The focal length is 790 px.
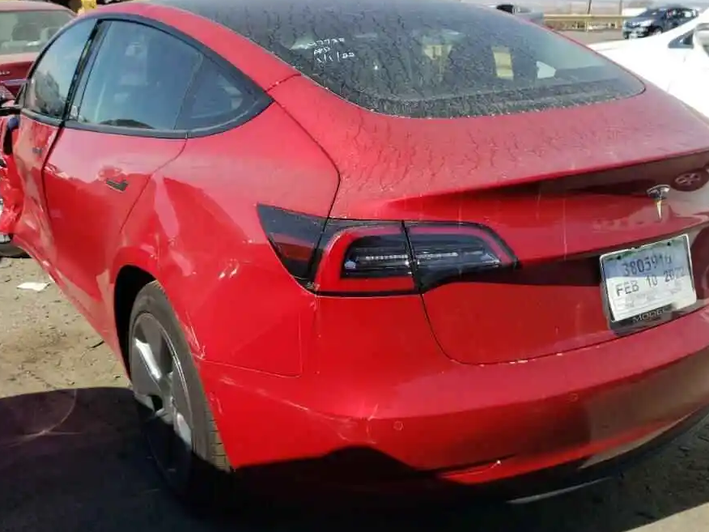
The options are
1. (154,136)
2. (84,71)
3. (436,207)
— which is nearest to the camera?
(436,207)

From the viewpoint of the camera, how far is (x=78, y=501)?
8.77ft

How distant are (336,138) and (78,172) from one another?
1.49 m

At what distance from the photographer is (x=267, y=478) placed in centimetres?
213

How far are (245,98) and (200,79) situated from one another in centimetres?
32

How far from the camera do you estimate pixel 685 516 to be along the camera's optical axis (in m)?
2.58

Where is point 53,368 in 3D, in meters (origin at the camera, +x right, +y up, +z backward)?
(-1.41, -0.47, -3.69)

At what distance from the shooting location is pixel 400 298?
5.97 feet

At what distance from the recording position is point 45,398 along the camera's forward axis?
3377mm

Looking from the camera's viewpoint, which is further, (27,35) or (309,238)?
(27,35)

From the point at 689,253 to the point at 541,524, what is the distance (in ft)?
3.31

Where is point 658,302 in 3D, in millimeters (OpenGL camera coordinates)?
(804, -96, -2091)

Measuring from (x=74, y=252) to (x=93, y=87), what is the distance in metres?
0.68

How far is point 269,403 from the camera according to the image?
2.02 metres

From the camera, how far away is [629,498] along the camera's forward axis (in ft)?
8.79

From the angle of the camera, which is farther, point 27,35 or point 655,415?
point 27,35

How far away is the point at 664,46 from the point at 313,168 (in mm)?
3582

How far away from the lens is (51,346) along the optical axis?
3945 millimetres

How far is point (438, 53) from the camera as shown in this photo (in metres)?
2.57

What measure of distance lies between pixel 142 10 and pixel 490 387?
2066mm

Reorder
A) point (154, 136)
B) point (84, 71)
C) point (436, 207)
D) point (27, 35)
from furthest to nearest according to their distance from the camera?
point (27, 35) > point (84, 71) > point (154, 136) > point (436, 207)

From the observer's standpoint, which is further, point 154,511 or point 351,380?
point 154,511

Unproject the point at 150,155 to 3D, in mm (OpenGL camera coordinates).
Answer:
(-658, 357, -2540)
